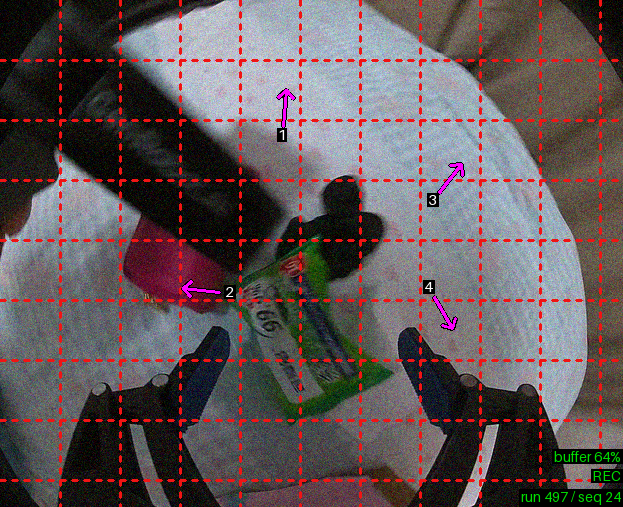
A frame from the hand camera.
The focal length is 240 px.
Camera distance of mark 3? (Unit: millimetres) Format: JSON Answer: {"result_mm": 244}
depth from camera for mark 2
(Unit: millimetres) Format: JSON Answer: {"result_mm": 116}
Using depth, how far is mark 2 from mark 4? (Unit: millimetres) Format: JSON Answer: {"result_mm": 220}
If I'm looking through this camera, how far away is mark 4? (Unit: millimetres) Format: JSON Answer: {"result_mm": 192}
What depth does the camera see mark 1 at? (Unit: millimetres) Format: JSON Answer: {"result_mm": 211}
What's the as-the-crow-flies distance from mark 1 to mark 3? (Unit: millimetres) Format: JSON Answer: {"result_mm": 229}
